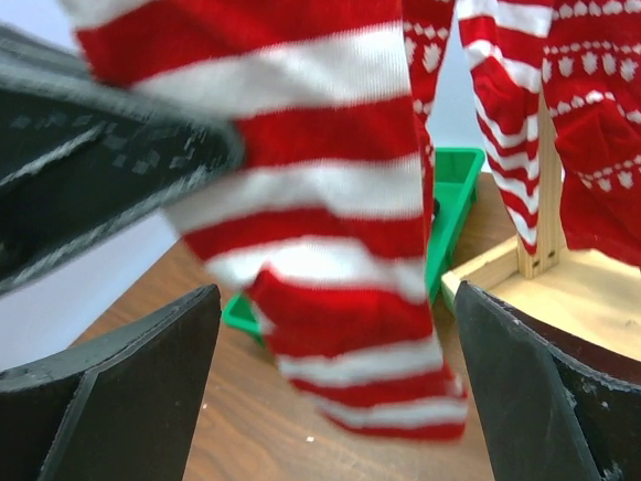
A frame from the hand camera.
(1) Does the surface at (x=115, y=343) or the surface at (x=319, y=291) sit farther from the camera?
Solution: The surface at (x=319, y=291) is further away.
(2) I'm wondering how far the surface at (x=294, y=86) is from the surface at (x=544, y=287).
Solution: My estimate is 18.6 inches.
(3) Work out how far the surface at (x=544, y=287) is from the camera's viewpoint.
Solution: Somewhere near 19.1 inches.
(4) Distance from camera to the surface at (x=445, y=175): does it exceed 50 inches? Write 1 for yes and 0 for no.
Solution: 0
(5) Estimate the real-world distance between the surface at (x=115, y=343) and the surface at (x=259, y=123).
Solution: The distance is about 2.4 inches.
(6) What's the range from the camera to the surface at (x=259, y=123)?
Solution: Roughly 4.3 inches from the viewpoint.
(7) Is the surface at (x=159, y=22) more distant from the camera than 9.1 inches? Write 1 for yes and 0 for no.
Solution: 0
(8) How far does the camera sit from the surface at (x=294, y=86)?
Solution: 4.1 inches.
